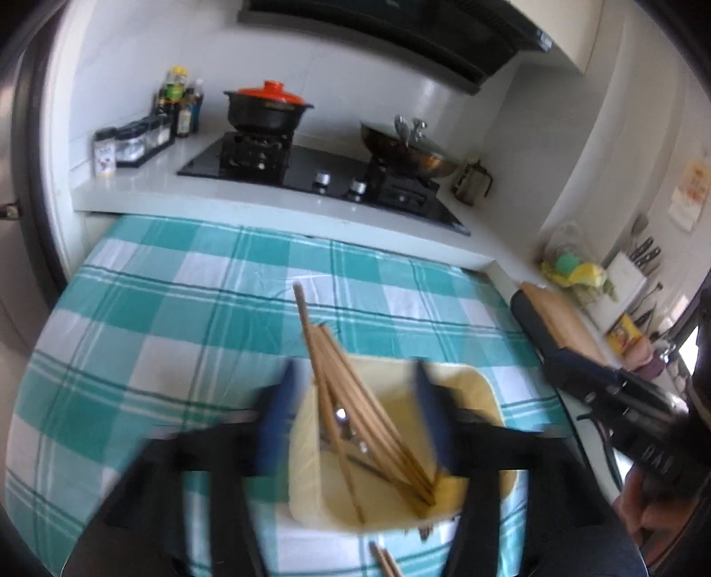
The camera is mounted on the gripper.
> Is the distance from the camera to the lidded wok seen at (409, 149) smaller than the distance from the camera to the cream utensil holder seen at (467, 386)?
Nope
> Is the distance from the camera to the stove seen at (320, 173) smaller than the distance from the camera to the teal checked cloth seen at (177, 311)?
Nope
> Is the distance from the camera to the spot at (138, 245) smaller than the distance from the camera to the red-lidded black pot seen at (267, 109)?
Yep
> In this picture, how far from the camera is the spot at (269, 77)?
70.4 cm
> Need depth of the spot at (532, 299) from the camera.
53.3 cm
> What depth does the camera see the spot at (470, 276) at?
64.8 cm
